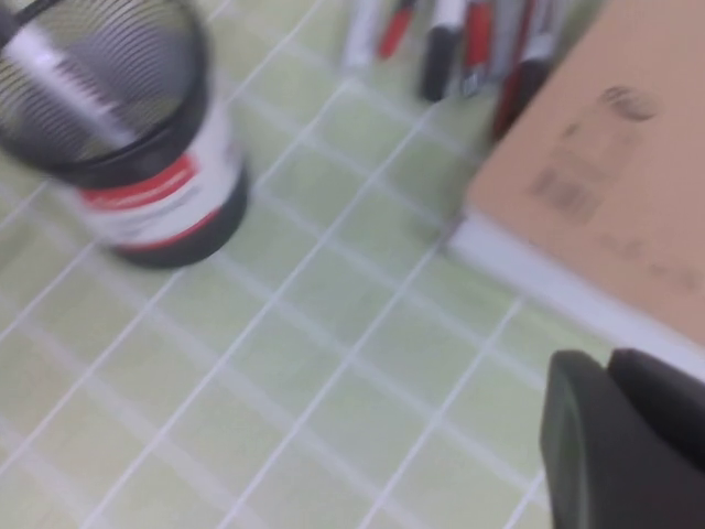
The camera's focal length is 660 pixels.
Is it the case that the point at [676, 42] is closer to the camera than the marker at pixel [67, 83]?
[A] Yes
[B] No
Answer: [B] No
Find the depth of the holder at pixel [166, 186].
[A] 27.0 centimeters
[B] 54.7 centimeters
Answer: [A] 27.0 centimeters
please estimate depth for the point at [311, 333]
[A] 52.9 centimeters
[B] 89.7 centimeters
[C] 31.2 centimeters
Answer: [C] 31.2 centimeters
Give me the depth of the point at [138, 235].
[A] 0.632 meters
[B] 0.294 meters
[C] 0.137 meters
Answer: [B] 0.294 meters
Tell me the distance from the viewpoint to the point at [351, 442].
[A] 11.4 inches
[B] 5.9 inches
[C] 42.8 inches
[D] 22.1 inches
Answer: [A] 11.4 inches
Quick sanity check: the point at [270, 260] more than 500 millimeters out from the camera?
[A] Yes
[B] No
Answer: [B] No
